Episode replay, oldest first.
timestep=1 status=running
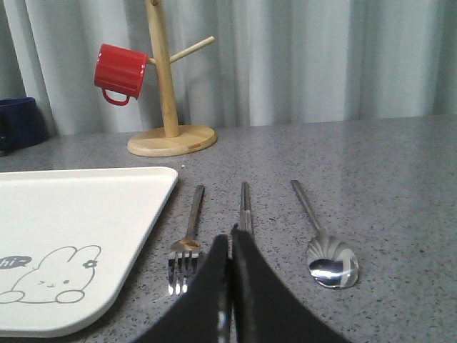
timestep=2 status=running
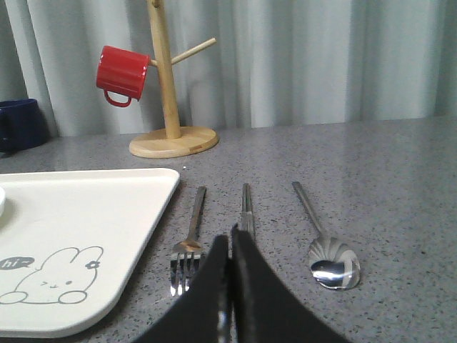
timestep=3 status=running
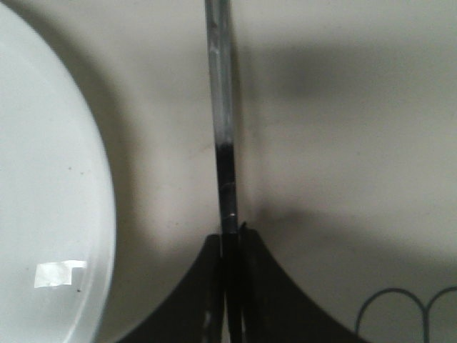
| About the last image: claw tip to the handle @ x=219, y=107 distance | 5 cm |
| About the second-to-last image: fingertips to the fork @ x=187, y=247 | 17 cm |
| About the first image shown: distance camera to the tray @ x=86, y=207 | 39 cm |
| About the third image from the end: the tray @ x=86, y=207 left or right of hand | left |
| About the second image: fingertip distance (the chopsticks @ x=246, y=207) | 25 cm |
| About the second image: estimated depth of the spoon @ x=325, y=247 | 28 cm |
